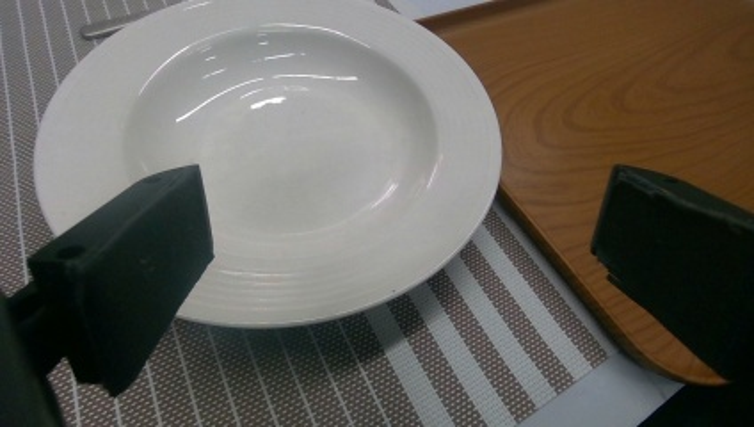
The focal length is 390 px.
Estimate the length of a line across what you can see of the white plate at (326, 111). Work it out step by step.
Physical span ≈ 20.4 cm
Opposite edges: (34, 163), (500, 163)
Span in the image = 500 - 34 = 466 px
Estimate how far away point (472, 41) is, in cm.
28.6
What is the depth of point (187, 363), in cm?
15.3
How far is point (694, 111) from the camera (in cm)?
26.6
